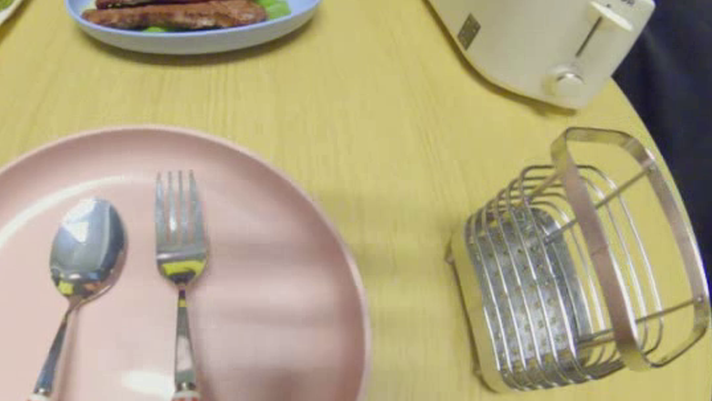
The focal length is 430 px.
Question: Tell me which of the spoon near (x=89, y=246) and point (x=208, y=154) sits nearer to the lens. Format: JSON
Answer: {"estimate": "spoon near (x=89, y=246)"}

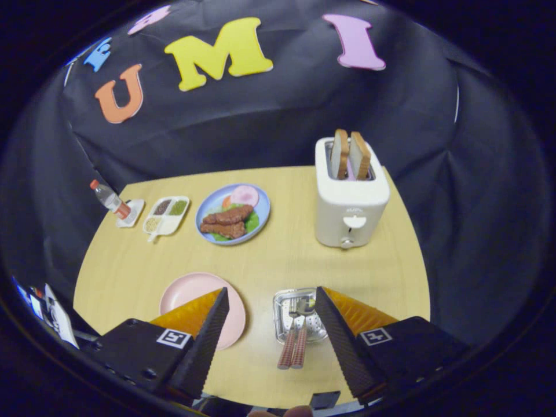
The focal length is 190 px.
Question: Tell me which of point (x=331, y=88) and point (x=267, y=155) sits nearer to the lens. Format: JSON
Answer: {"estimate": "point (x=331, y=88)"}

